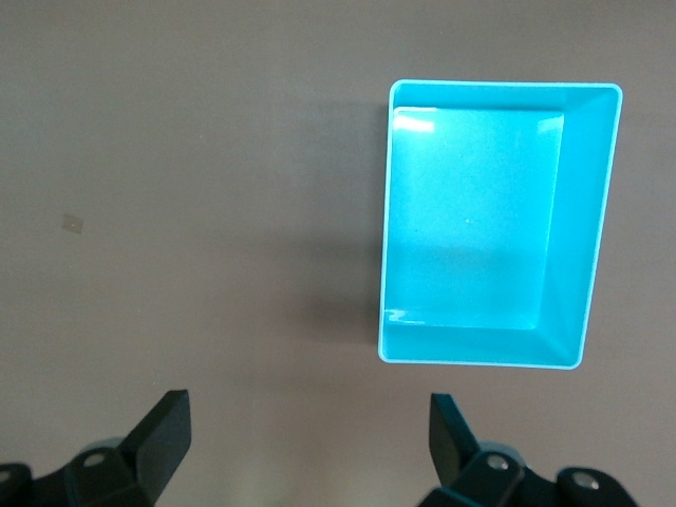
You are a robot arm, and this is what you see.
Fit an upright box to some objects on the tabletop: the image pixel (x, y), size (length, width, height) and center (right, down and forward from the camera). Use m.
blue plastic tray: [495, 192]; [0.318, 0.234, 0.095]; [0.178, -0.033, 0.502] m

